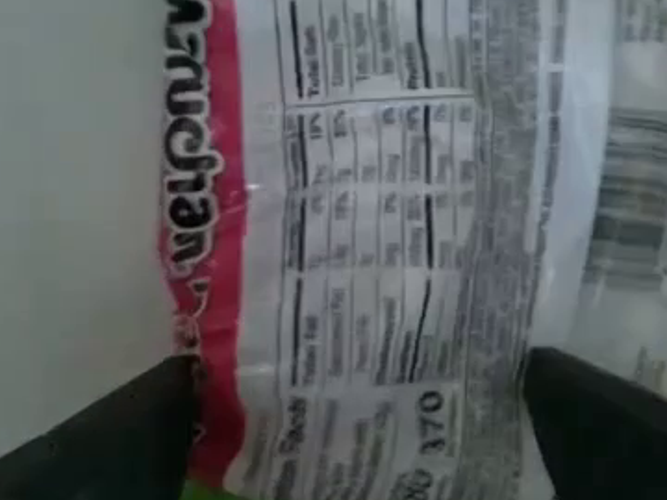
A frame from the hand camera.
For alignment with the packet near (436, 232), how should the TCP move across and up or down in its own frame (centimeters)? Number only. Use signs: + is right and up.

(1.3, 2.8)

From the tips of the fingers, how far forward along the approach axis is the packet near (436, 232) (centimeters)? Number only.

0.5

